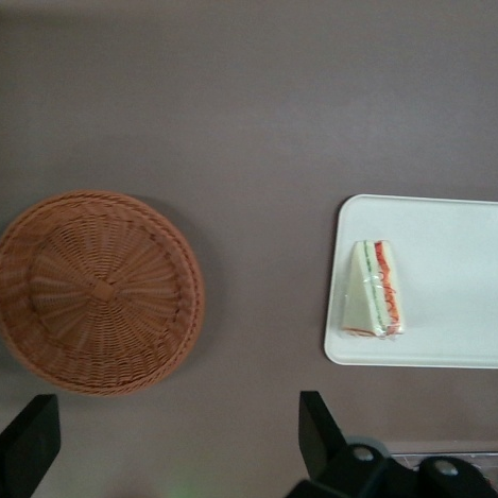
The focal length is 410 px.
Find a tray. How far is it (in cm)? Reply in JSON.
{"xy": [486, 318], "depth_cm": 64.5}
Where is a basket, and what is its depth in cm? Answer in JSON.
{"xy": [97, 292], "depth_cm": 59.5}
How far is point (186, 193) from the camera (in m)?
0.584
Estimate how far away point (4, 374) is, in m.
0.638
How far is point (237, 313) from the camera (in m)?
0.630
